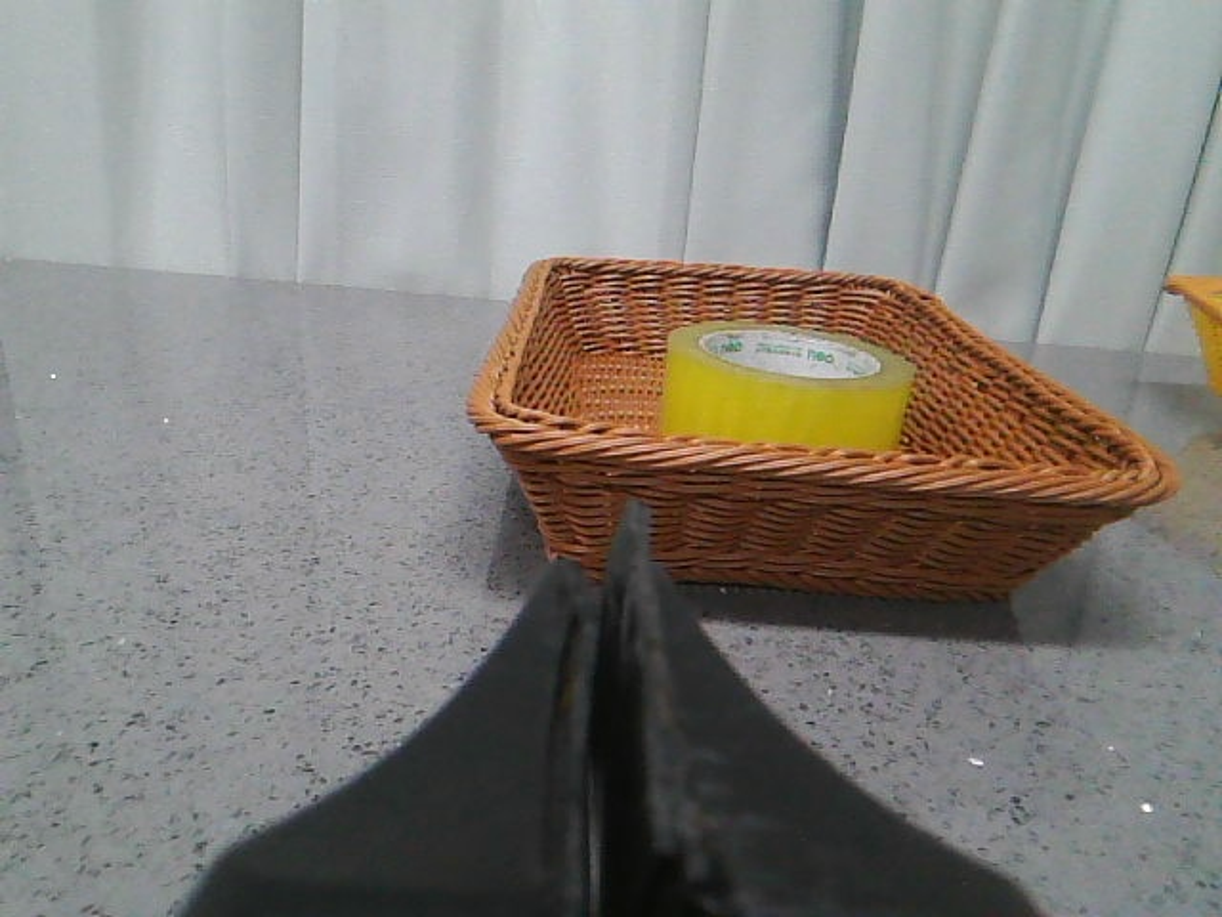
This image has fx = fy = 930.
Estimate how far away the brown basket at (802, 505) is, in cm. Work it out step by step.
Physical size: about 23.9 cm
Opposite edges: (468, 408), (1161, 455)
Size in the image = sqrt((1161 - 468)^2 + (455 - 408)^2) = 695 px
Distance = focal length * physical size / size in the image = 930 * 23.9 / 695 = 32.0 cm
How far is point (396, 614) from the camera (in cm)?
31.3
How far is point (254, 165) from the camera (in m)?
0.747
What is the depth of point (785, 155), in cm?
74.5
